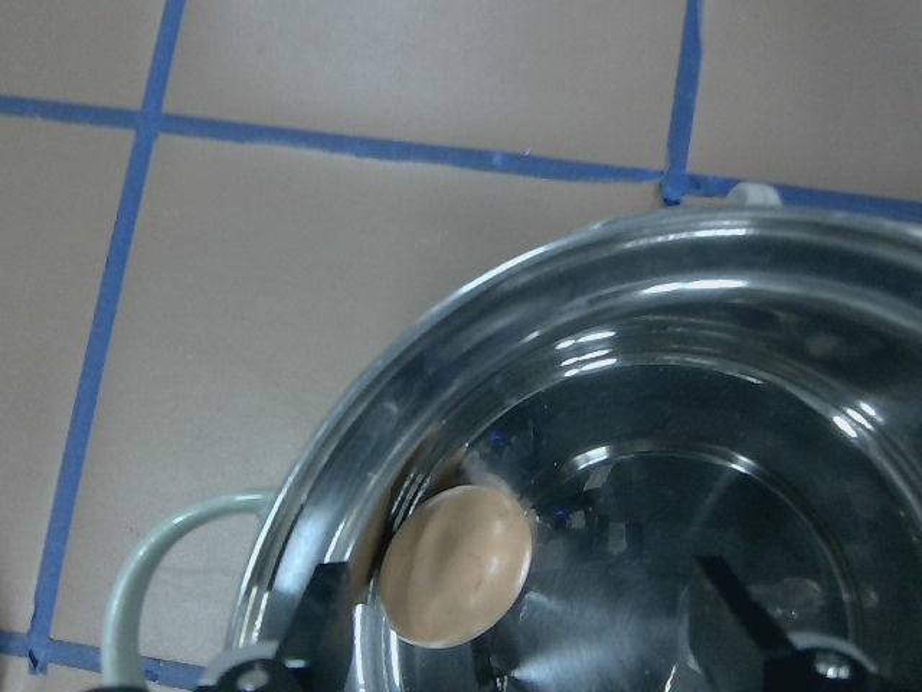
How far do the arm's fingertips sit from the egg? Estimated at 1.9 inches.
